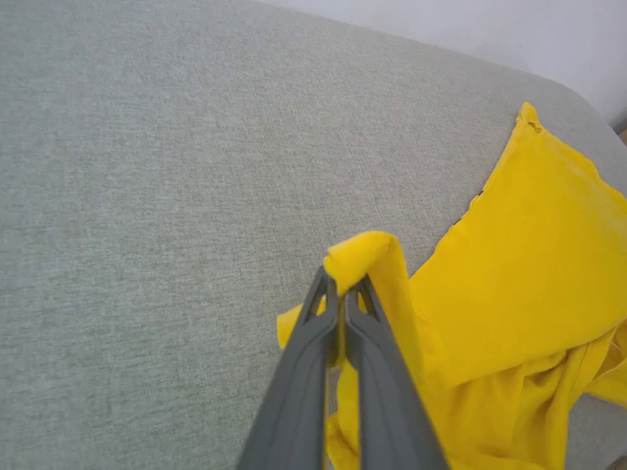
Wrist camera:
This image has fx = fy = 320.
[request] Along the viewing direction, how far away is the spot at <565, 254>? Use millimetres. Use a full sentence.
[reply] From the lens, the spot at <565, 254> is about 221mm away.
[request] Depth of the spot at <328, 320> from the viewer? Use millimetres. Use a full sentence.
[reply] The spot at <328, 320> appears at a camera distance of 78mm.
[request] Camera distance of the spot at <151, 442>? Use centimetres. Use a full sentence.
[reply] The spot at <151, 442> has a depth from the camera of 13.5cm.
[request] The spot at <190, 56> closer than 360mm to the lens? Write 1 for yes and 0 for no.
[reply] 1
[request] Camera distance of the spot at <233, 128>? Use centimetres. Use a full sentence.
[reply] Looking through the camera, the spot at <233, 128> is about 20.9cm away.
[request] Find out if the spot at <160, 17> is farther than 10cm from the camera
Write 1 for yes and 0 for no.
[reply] 1
